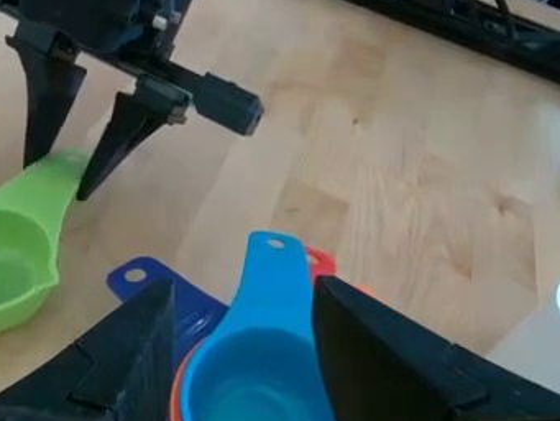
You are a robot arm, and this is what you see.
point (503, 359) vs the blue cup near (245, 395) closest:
blue cup near (245, 395)
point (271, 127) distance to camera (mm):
418
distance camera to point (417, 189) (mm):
423
